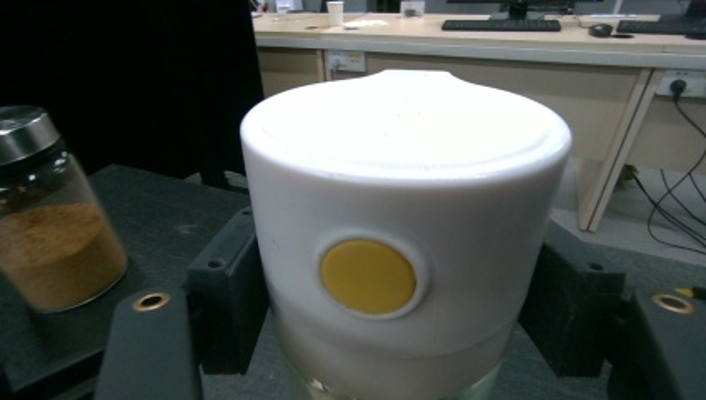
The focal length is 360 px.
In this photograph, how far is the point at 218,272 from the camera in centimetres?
7.1

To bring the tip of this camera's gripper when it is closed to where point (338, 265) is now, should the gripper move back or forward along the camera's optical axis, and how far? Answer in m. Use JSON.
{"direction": "back", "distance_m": 0.051}

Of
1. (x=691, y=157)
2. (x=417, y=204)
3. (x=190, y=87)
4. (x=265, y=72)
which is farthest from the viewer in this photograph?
(x=265, y=72)

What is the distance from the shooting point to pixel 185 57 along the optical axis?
36.99 inches

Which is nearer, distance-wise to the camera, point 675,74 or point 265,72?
point 675,74

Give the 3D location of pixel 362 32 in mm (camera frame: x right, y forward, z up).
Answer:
(39, 1429, 663)

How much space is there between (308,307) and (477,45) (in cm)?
137.6

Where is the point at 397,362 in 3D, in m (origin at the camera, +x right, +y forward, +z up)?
(0.009, 0.071, -0.032)

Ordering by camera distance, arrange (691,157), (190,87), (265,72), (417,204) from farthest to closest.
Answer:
(265,72), (691,157), (190,87), (417,204)

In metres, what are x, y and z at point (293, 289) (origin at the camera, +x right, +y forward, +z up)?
(-0.011, 0.070, -0.017)

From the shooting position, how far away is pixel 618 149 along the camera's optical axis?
1254 millimetres

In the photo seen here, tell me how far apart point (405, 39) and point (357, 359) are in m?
1.432

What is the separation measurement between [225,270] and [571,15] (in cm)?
189.3

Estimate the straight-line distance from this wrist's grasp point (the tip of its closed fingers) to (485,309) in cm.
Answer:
4.9

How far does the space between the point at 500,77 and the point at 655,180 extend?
3.633 ft

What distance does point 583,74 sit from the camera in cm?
118.4

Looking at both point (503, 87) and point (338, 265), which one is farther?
point (503, 87)

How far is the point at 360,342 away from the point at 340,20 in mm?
1747

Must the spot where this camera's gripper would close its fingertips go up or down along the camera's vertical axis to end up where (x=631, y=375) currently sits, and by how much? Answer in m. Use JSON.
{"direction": "down", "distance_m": 0.024}

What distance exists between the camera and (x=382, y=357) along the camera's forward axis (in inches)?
2.77

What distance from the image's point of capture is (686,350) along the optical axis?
0.177 ft

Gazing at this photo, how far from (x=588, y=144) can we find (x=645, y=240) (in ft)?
1.595

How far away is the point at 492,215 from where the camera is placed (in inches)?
2.24

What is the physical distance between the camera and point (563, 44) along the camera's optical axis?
1.156 metres

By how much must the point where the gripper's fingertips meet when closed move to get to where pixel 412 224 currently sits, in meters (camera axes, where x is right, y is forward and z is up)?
(0.000, -0.057, 0.003)

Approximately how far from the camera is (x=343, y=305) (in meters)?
0.066

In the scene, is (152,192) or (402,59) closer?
(152,192)
